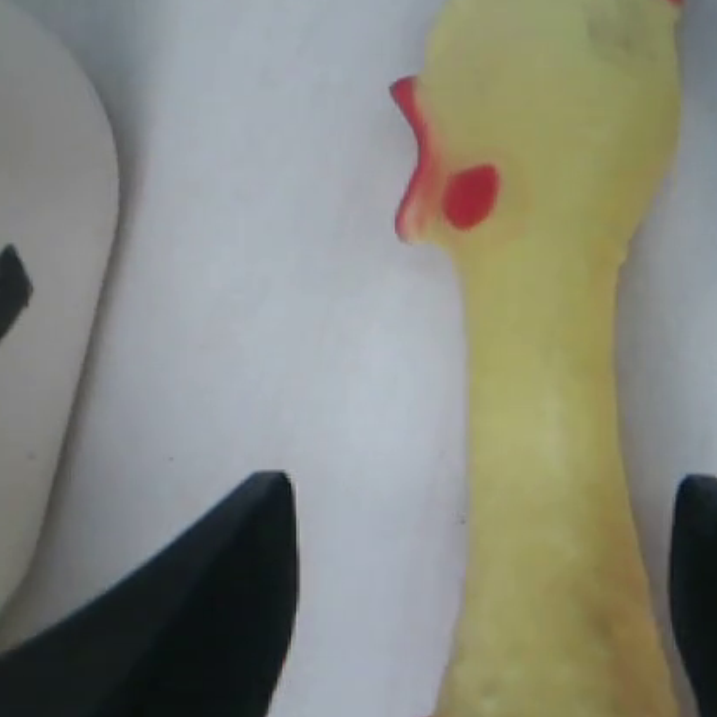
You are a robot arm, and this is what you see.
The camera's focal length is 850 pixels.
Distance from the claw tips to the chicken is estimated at 7 cm.
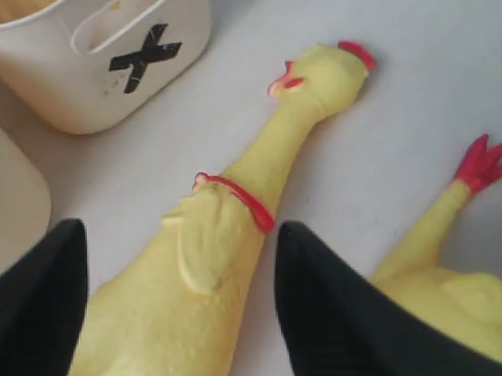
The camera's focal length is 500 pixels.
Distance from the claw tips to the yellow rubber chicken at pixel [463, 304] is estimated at 16 cm.
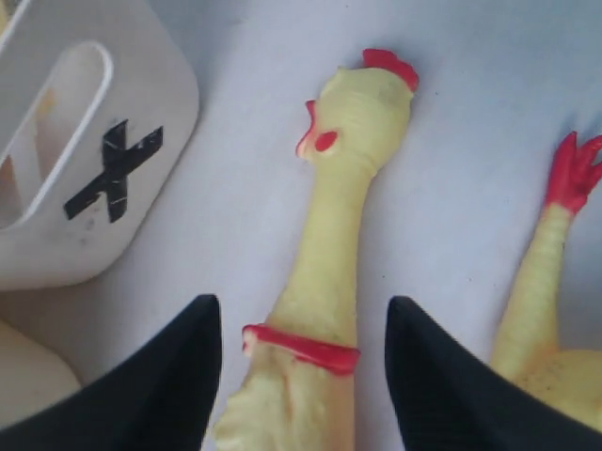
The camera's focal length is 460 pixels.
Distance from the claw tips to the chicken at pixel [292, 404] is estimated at 6 cm.
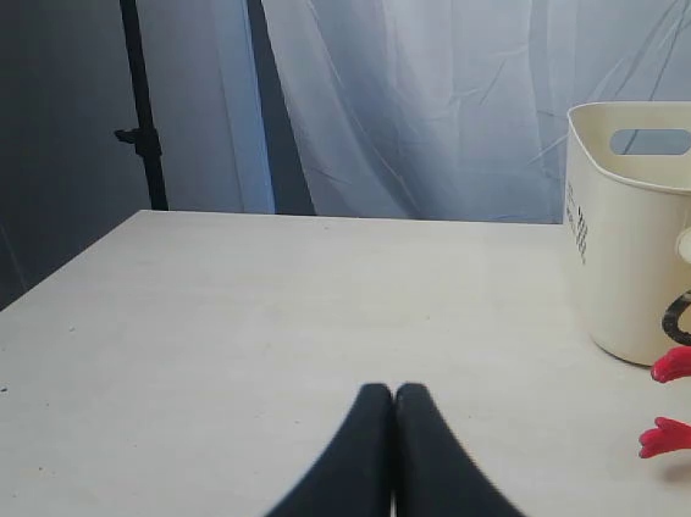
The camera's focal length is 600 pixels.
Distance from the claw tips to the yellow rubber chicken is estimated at 27 cm.
